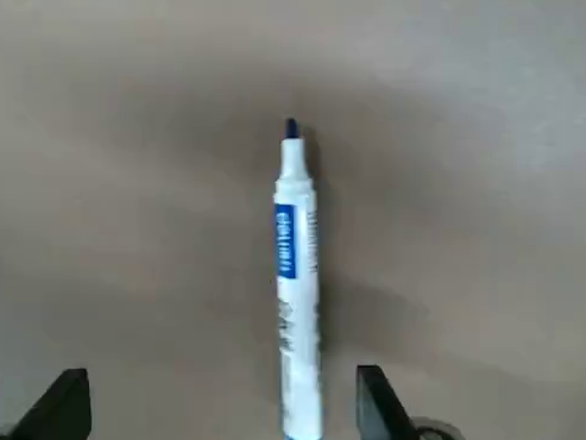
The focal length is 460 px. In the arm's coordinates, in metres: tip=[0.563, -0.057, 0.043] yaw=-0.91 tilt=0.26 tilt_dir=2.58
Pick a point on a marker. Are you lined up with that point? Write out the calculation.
Marker: pixel (296, 291)
Where the gripper would land: (254, 321)
Error right in the image ≈ 0.019 m
Error up in the image ≈ 0.018 m
Image right, in the arm's axes = (cos(yaw), sin(yaw)) = (cos(-0.91), sin(-0.91)) = (0.614, -0.790)
Image up, in the arm's axes = (-sin(yaw), cos(yaw)) = (0.790, 0.614)
Move = error right * image right + error up * image up = 0.019 * (0.614, -0.790) + 0.018 * (0.790, 0.614) = (0.026, -0.004) m
New position = tip + move = (0.563, -0.057) + (0.026, -0.004) = (0.589, -0.061) m
Distance to move = sqrt(0.026^2 + (-0.004)^2) = 0.026 m
Lined up (within 0.02 m)? 0.026 >= 0.02, so no
